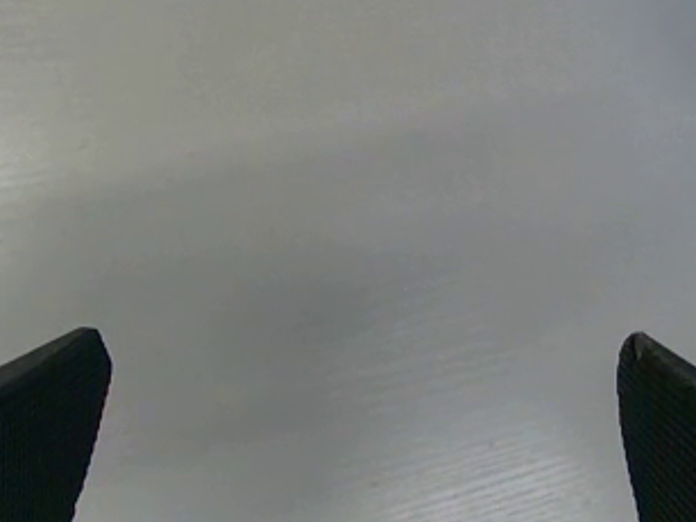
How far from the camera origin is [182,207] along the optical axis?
31.6 centimetres

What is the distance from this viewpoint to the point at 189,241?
31.7cm

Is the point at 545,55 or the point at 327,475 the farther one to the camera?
the point at 545,55

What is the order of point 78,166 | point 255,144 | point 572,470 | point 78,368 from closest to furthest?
point 78,368 < point 78,166 < point 255,144 < point 572,470

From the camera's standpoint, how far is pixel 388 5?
13.40 inches

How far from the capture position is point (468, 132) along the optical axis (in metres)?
0.353

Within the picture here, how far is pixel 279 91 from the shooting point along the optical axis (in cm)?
32.7

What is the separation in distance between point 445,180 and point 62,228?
0.144 meters

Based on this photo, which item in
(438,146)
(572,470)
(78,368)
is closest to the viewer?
(78,368)

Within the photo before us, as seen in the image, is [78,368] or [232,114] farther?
[232,114]

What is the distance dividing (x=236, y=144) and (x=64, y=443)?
0.201 meters

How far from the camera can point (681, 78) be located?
387mm

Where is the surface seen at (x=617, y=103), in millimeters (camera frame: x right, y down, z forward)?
(116, -68, 377)

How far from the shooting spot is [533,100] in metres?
0.363

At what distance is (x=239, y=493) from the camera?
326mm

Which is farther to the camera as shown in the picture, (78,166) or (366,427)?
(366,427)

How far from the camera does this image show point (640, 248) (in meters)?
0.382

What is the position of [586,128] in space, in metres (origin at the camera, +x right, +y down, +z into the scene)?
(0.101, -0.056, 0.371)

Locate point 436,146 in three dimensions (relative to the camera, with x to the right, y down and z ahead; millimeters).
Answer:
(35, -45, 348)

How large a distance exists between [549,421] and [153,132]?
0.196m

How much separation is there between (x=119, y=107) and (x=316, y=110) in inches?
2.78

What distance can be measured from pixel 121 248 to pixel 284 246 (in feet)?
0.190

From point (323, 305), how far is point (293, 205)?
0.127 ft
